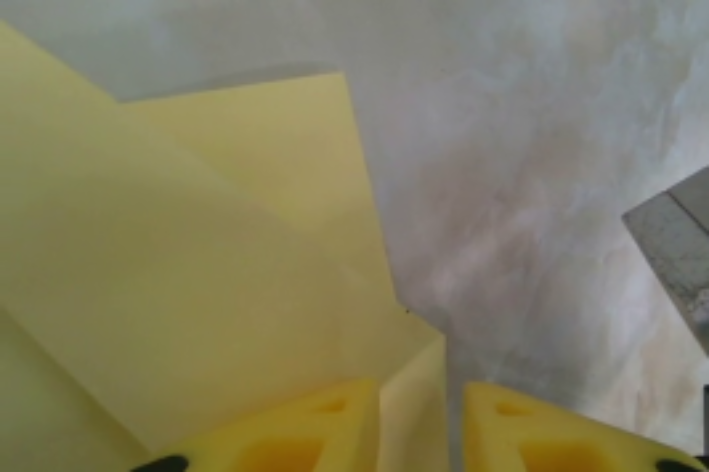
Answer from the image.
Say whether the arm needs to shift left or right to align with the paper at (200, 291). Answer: left
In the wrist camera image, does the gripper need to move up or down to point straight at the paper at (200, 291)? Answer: up
